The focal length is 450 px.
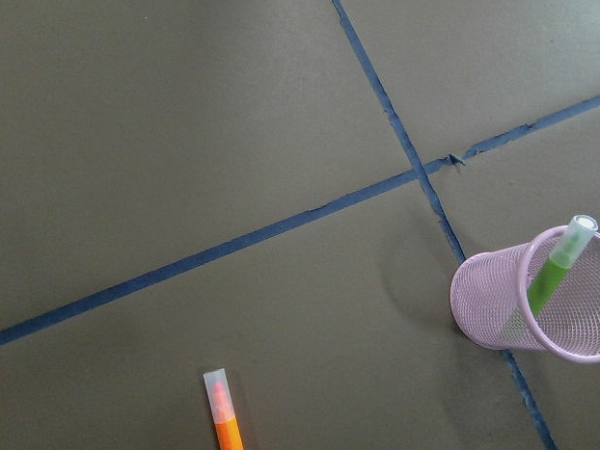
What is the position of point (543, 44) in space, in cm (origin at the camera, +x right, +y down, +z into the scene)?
(24.9, -18.5, 45.6)

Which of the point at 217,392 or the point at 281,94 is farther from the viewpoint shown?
the point at 281,94

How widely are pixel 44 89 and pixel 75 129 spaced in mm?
43

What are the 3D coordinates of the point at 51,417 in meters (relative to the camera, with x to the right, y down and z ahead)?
(-0.174, 0.135, 0.314)

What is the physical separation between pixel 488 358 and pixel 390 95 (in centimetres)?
24.6

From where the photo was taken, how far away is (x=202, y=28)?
39.8 centimetres

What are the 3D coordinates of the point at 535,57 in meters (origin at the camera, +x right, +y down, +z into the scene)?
(0.238, -0.170, 0.451)

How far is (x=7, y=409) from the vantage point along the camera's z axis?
31.1 centimetres

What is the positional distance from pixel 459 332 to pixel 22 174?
372 mm

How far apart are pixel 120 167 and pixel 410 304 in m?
0.261

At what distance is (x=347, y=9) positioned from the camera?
1.400 ft

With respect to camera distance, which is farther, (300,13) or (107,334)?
(300,13)

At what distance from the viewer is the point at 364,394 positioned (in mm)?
351

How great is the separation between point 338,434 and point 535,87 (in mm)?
374

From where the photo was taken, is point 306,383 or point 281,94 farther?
point 281,94

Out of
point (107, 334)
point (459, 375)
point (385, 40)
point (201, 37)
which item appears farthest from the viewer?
point (385, 40)

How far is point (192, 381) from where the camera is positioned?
334 millimetres

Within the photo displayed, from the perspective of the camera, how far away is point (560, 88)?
448mm

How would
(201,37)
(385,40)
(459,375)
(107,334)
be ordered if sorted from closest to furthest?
1. (107,334)
2. (459,375)
3. (201,37)
4. (385,40)

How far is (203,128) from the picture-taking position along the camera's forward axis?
0.378m

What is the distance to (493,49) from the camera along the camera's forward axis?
444 millimetres

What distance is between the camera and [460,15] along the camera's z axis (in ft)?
1.466

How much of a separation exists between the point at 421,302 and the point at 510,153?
6.70 inches
